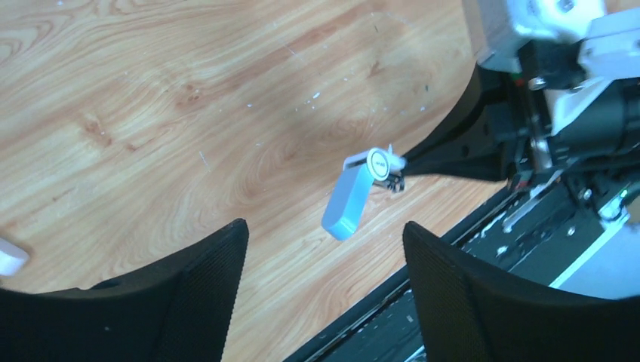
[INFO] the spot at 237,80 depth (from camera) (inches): 12.8
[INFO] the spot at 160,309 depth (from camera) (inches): 2.8
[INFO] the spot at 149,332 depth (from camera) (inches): 2.7
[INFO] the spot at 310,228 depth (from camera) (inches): 13.5
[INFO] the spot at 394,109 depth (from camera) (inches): 14.5
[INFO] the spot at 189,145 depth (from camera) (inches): 12.3
